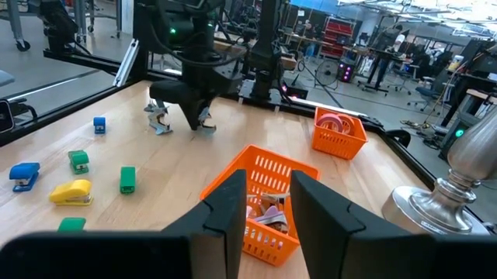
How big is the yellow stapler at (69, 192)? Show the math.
True size ≈ 3.9 cm
Edges: (51, 192), (89, 192)
Apparent size = 89 − 51 = 38 px
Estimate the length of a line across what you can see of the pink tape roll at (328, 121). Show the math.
True size ≈ 5.4 cm
Edges: (319, 118), (341, 124)
Apparent size = √((341 − 319)² + (124 − 118)²) = 23 px
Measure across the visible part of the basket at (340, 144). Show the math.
True size ≈ 10.4 cm
Edges: (315, 127), (365, 143)
Apparent size = √((365 − 315)² + (143 − 127)²) = 52 px
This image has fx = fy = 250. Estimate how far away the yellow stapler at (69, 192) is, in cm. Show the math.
Depth = focal length × true size / apparent size = 250 × 3.9 / 38 = 25.7 cm
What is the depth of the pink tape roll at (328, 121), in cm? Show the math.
Depth = focal length × true size / apparent size = 250 × 5.4 / 23 = 58.7 cm
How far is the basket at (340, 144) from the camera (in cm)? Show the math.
Depth = focal length × true size / apparent size = 250 × 10.4 / 52 = 50.0 cm
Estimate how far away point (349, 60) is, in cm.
385.2
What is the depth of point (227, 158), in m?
0.439
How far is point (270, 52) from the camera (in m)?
0.656
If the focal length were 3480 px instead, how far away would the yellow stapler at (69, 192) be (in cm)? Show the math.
Depth = focal length × true size / apparent size = 3480 × 3.9 / 38 = 357.2 cm
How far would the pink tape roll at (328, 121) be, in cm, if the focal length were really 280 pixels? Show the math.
Depth = focal length × true size / apparent size = 280 × 5.4 / 23 = 65.7 cm
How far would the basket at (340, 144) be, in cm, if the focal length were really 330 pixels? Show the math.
Depth = focal length × true size / apparent size = 330 × 10.4 / 52 = 66.0 cm
